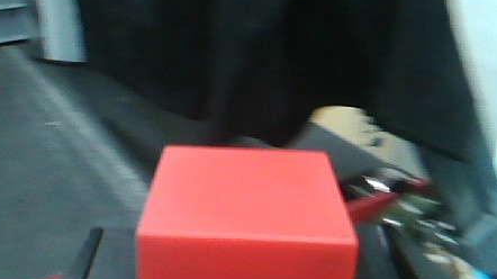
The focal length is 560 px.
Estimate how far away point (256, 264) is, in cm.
7.7
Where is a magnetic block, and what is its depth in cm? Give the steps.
Location: (247, 248)
Endpoints: (137, 273), (353, 273)
Apparent span = 353 - 137 = 216 px
Physical span ~ 3.0 cm
Depth = focal length * physical span / apparent span = 560 * 3.0 / 216 = 7.8 cm
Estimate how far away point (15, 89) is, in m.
0.896
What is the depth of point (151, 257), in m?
0.077
